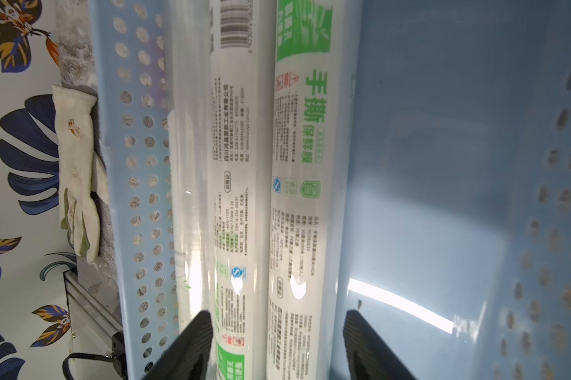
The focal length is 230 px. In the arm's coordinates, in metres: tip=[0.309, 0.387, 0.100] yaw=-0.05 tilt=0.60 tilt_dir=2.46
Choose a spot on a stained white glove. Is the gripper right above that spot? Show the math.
Stained white glove: at (81, 165)
Going straight down, the gripper lands at: (316, 280)
Gap right in the image ≈ -0.385 m
Gap up in the image ≈ 0.062 m
Image right, in the arm's axes = (cos(yaw), sin(yaw)) = (cos(-0.05), sin(-0.05)) = (0.999, -0.050)
Image up, in the arm's axes = (-sin(yaw), cos(yaw)) = (0.050, 0.999)
Move = gap right × image right + gap up × image up = -0.385 × (0.999, -0.050) + 0.062 × (0.050, 0.999) = (-0.382, 0.081) m
New position = tip + move = (0.309, 0.387) + (-0.382, 0.081) = (-0.073, 0.468) m
Length of the move = √((-0.382)² + 0.081²) = 0.390 m
Lined up (within 0.02 m)? 0.390 ≥ 0.02, so no
